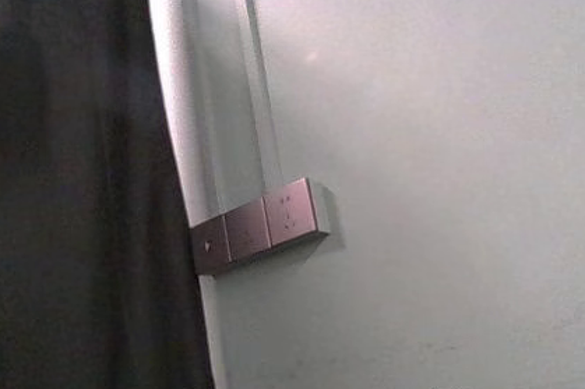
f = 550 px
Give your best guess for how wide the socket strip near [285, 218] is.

Around 8.8 cm.

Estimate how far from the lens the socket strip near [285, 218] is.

Around 83.2 cm.

